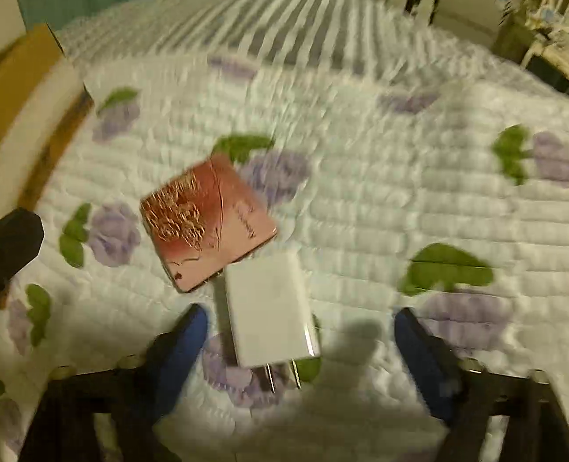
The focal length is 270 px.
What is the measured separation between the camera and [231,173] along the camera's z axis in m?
0.167

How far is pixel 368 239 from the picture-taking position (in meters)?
0.145

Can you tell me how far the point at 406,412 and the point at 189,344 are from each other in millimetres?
100

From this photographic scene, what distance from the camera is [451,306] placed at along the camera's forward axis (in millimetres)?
114

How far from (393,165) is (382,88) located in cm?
7.5

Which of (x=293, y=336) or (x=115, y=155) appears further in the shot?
(x=115, y=155)

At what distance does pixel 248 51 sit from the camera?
194 mm

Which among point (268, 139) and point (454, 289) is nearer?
point (454, 289)

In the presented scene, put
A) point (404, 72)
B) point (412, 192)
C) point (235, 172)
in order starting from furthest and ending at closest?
point (404, 72)
point (235, 172)
point (412, 192)

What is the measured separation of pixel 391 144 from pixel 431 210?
0.169ft

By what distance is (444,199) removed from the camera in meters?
0.136

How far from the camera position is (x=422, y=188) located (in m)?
0.144

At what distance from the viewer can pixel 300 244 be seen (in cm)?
15.5

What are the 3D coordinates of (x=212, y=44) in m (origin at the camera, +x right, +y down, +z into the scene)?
(-0.069, -0.170, 0.201)

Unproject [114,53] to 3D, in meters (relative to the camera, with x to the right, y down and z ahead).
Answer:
(-0.207, -0.211, 0.225)

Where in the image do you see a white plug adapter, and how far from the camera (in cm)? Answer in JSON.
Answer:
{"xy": [271, 311], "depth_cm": 12.3}

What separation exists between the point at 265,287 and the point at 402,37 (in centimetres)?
30.8

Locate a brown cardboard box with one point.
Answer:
(6, 88)

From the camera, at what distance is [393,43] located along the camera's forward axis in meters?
0.220
